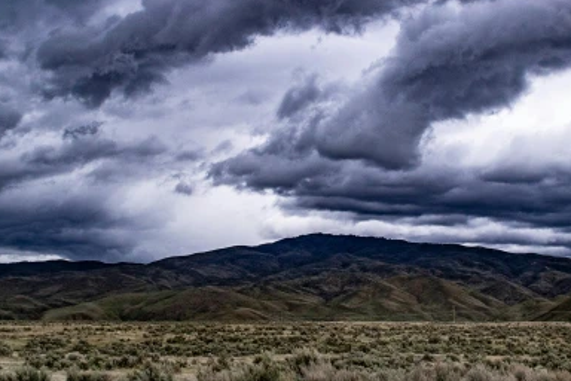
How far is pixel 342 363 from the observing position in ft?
83.5

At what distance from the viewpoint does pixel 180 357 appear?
32561 mm

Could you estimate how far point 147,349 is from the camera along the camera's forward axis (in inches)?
1492

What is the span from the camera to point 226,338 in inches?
1885

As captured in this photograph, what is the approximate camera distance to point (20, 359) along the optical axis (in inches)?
1286

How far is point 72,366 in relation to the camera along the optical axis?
89.6ft

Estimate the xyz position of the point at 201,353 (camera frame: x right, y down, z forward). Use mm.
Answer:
(-4327, 8592, 35484)

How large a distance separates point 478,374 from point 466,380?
753 millimetres

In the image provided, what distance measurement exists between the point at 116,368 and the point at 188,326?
170 feet

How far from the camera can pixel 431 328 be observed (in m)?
71.1

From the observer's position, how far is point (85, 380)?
63.3 feet

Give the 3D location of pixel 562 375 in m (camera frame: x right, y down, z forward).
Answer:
(7.57, 5.04, 17.45)

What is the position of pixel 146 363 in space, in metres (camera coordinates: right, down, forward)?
(-4.82, 6.09, 23.83)

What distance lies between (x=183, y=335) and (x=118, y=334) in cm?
883

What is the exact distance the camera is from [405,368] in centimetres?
2395

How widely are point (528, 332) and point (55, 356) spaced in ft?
135
